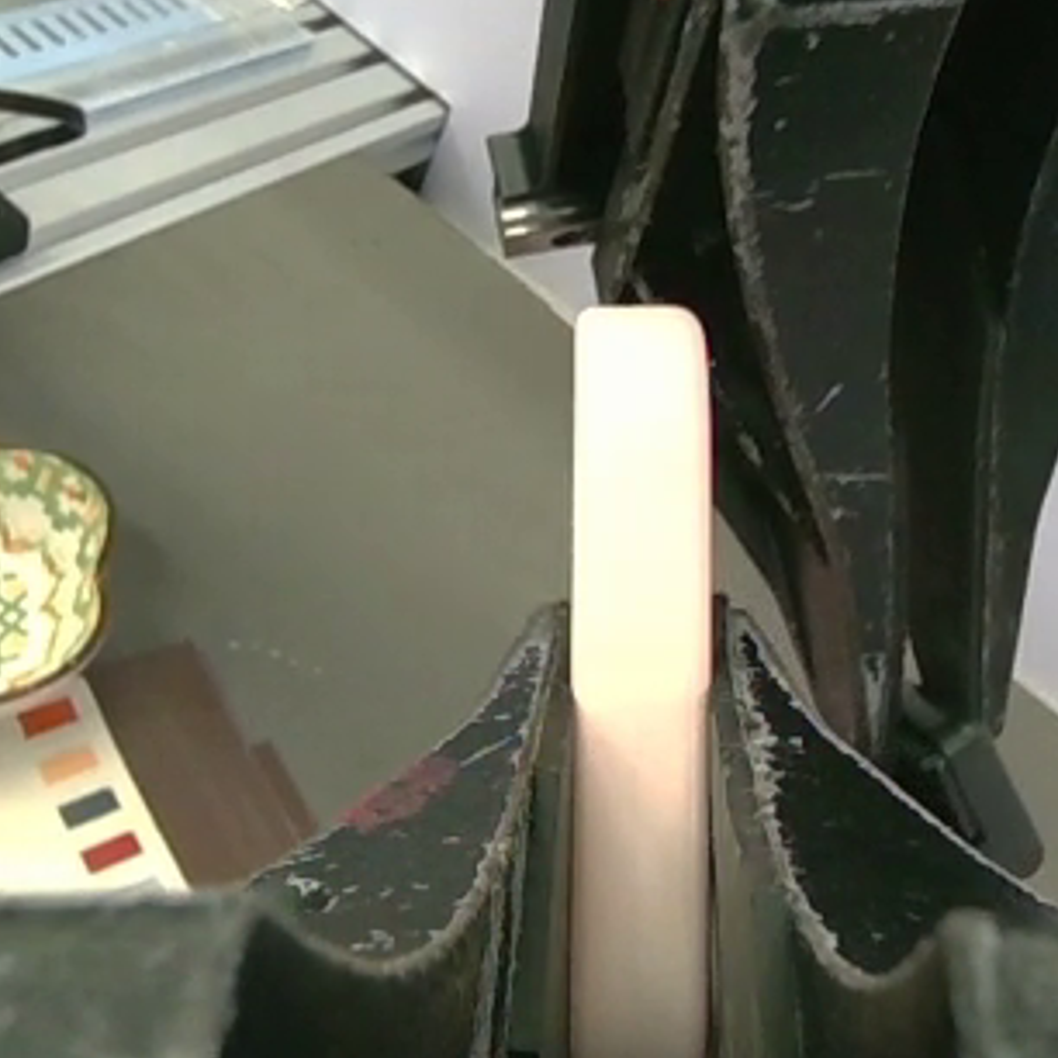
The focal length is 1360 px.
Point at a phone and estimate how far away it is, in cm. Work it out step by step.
Position in the image: (641, 520)
Edge pixels: (572, 713), (707, 713)
Size in the image = 707 - 572 = 135 px
Real size ~ 1.1 cm
Distance from the camera = focal length * real size / size in the image = 1360 * 1.1 / 135 = 11.1 cm
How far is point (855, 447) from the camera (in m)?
0.163
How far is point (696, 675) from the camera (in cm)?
11.4
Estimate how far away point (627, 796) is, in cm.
11.1
